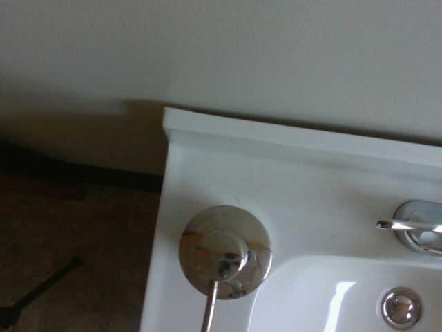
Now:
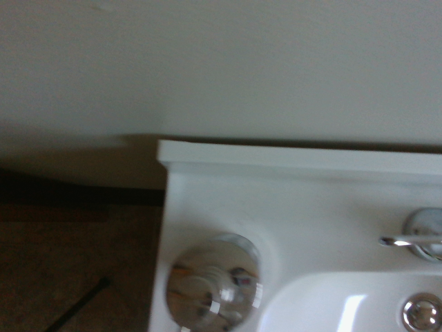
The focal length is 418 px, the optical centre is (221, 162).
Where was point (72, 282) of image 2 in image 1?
[42, 259]
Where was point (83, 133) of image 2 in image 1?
[89, 95]
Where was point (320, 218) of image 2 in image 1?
[316, 201]
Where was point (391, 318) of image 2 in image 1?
[372, 309]
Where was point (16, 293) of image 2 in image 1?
out of view
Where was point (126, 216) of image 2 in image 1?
[104, 197]
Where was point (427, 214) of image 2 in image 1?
[419, 206]
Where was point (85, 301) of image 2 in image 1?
[56, 279]
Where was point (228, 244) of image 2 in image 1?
[238, 209]
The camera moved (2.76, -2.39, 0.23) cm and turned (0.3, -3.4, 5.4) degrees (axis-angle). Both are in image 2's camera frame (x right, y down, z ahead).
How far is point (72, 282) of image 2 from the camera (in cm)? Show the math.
Same point in image 1: (42, 259)
Lens distortion: small
Corrected for the turn = (42, 259) rotated by (-0.3, 3.4, -5.4) degrees = (80, 274)
Parallax in x = 80 − 72 = 8 px, too small to triangulate
Depth ≈ 126.6 cm
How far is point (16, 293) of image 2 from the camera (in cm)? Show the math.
Same point in image 1: out of view, so can't triangulate
Depth ≈ 127.7 cm
